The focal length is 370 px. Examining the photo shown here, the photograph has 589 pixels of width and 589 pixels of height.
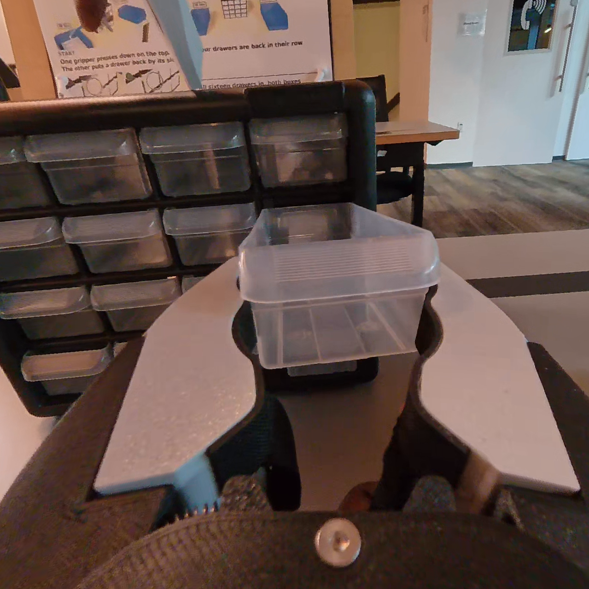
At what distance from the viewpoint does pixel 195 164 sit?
0.23 m

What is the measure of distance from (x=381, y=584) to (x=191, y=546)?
0.082 feet

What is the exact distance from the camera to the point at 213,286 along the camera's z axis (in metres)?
0.11

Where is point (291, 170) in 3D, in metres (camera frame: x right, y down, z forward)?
(0.000, -0.076, 0.225)

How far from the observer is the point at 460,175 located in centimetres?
395.9

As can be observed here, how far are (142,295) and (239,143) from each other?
0.12 m

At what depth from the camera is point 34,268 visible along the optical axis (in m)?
0.26

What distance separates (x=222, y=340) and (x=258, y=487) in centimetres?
3.9

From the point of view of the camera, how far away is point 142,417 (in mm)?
76

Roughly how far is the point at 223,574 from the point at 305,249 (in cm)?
6.9

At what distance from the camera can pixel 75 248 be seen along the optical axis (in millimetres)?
255

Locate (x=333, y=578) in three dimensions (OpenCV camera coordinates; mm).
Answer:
(5, 36, 47)

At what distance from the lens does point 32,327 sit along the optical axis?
283mm

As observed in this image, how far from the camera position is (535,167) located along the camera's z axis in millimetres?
3951

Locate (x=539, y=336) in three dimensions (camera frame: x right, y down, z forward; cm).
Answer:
(22.9, 3.8, 31.9)

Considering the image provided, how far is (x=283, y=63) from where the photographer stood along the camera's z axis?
36.6 cm
